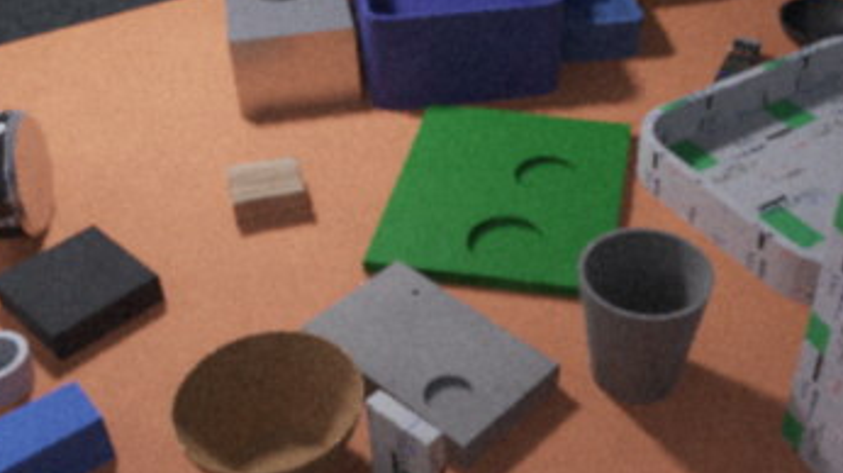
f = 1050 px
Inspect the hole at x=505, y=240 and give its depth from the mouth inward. ~0.7cm.
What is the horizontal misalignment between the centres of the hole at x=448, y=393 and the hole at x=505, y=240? ~14.5cm.
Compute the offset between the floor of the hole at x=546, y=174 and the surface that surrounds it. ~0.6cm.
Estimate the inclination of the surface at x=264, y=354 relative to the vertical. ~19°.
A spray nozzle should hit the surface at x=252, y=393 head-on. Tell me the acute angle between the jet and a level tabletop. ~33°.
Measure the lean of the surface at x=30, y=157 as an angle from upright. ~0°.
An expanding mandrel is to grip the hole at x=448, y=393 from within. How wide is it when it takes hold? ~2.8cm.
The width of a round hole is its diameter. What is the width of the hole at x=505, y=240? ~5.2cm.
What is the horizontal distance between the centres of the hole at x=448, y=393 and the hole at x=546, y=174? ~22.2cm.
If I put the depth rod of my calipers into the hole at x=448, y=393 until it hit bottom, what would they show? ~0.6cm.
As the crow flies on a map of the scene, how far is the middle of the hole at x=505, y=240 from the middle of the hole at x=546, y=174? ~7.8cm.
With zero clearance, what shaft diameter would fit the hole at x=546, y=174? ~4.6cm.
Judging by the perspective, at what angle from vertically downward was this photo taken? ~50°.
